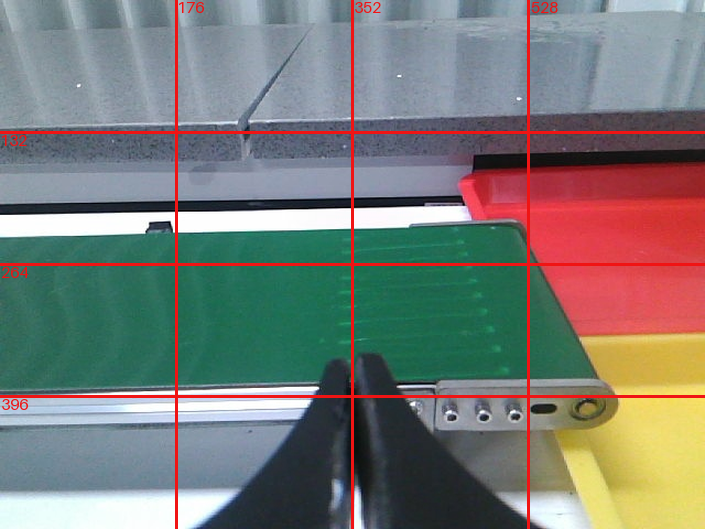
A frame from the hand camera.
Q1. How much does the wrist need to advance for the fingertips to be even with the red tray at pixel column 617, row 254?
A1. About 34 cm.

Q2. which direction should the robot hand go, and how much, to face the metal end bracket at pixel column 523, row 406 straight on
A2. Right 8 cm and down 8 cm.

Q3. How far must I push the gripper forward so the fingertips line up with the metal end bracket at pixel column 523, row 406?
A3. About 11 cm.

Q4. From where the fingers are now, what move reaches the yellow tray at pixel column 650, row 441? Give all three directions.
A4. Right 16 cm, down 13 cm and forward 15 cm.

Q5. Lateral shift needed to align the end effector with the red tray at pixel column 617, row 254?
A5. Right 22 cm.

